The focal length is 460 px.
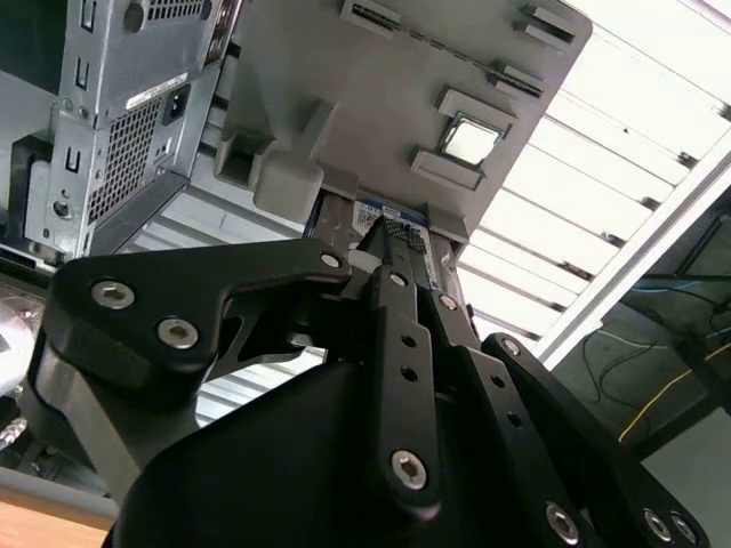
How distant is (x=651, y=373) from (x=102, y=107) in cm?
182.4

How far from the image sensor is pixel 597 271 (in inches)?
16.01

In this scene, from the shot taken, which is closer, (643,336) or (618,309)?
(618,309)

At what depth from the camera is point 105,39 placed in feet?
0.536

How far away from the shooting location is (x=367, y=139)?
0.345m

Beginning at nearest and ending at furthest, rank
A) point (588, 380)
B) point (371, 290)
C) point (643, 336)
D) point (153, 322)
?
1. point (153, 322)
2. point (371, 290)
3. point (643, 336)
4. point (588, 380)

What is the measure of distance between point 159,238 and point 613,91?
39.0cm

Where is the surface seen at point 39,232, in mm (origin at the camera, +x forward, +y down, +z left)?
(211, -19, 153)

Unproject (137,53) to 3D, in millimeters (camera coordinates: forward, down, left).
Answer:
(190, -93, 96)

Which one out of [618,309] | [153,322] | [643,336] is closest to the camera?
[153,322]

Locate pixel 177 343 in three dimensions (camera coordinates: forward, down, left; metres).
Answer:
(0.069, 0.011, 0.029)

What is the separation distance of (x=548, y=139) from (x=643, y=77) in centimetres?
7.4

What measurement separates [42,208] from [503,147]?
0.295m

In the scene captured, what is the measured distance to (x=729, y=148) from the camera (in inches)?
13.55

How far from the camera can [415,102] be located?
0.328 metres

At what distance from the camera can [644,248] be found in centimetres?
39.4

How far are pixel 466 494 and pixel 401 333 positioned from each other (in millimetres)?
33

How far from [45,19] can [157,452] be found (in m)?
0.324

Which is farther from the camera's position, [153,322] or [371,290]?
[371,290]

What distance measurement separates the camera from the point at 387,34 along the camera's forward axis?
28.6 cm

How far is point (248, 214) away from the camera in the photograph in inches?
15.45

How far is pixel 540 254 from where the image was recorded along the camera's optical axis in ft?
1.318

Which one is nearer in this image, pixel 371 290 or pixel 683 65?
pixel 371 290
